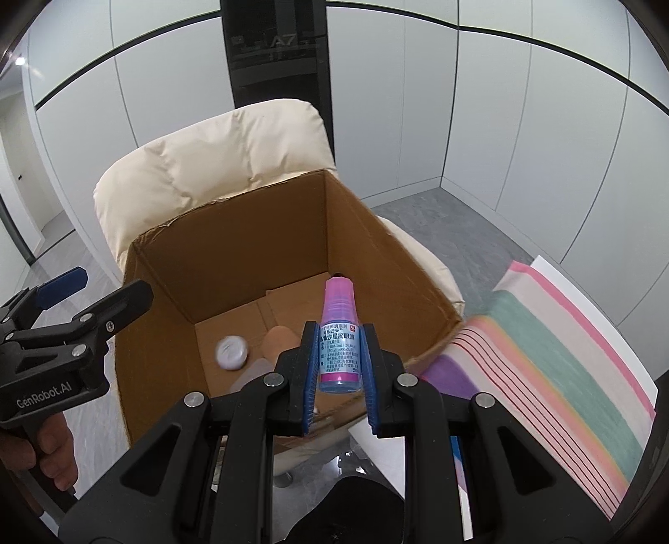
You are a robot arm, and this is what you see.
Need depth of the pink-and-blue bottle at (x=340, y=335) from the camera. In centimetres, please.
11.2 cm
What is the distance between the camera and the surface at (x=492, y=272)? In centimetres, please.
102.6 cm
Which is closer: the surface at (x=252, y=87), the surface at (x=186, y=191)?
the surface at (x=186, y=191)
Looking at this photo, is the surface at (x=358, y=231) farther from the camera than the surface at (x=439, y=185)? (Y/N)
N
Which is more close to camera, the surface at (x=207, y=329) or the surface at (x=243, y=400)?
the surface at (x=243, y=400)
